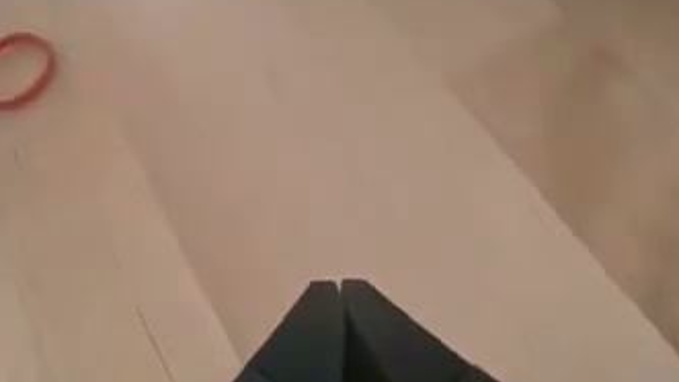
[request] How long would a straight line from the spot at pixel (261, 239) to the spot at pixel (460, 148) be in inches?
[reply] 2.5 inches
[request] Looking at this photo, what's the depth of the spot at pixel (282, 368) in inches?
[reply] 2.9 inches
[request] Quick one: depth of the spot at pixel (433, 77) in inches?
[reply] 8.3 inches
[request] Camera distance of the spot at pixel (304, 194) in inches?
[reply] 7.6 inches
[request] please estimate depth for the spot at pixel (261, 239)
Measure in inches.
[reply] 7.3 inches
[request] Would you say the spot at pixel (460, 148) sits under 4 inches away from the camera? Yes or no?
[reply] no
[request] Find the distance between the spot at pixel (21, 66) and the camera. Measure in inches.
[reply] 8.8 inches
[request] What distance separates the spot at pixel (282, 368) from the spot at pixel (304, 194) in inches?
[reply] 4.8 inches
